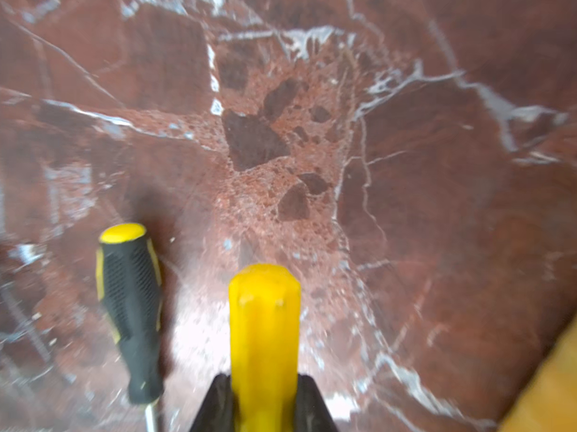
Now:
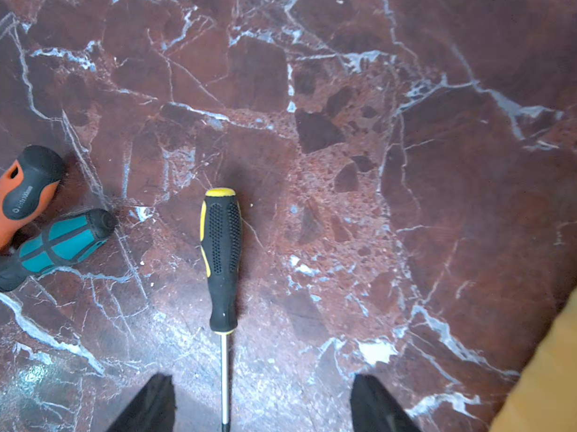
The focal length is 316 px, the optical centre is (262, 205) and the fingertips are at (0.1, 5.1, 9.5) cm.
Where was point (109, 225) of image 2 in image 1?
out of view
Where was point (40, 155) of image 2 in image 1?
out of view
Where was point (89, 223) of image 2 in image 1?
out of view
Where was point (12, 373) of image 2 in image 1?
out of view
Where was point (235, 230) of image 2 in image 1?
[147, 284]
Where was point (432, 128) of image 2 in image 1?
[402, 136]
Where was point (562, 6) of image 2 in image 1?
out of view
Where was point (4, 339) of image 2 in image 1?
out of view
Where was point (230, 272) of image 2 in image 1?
[146, 334]
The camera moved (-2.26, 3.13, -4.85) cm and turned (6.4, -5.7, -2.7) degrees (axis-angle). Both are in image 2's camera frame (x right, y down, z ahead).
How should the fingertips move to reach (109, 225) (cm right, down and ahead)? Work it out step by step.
Same point in image 1: out of view, so can't triangulate
Depth by eye: about 20.5 cm
Right of the camera = (x - centre x) * depth / focal length = (109 - 262) * 20.5 / 316 = -9.9 cm
Down from the camera = (y - centre y) * depth / focal length = (225 - 205) * 20.5 / 316 = 1.3 cm
Offset = (right, down, depth) - fingertips = (-9.9, 1.3, 20.5) - (0.1, 5.1, 9.5) = (-10.0, -3.8, 11.0) cm
Between the fingers? no
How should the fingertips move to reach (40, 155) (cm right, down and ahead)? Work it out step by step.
Same point in image 1: out of view, so can't triangulate
Depth by eye: about 20.5 cm
Right of the camera = (x - centre x) * depth / focal length = (40 - 262) * 20.5 / 316 = -14.4 cm
Down from the camera = (y - centre y) * depth / focal length = (155 - 205) * 20.5 / 316 = -3.2 cm
Offset = (right, down, depth) - fingertips = (-14.4, -3.2, 20.5) - (0.1, 5.1, 9.5) = (-14.5, -8.3, 11.0) cm
Between the fingers? no
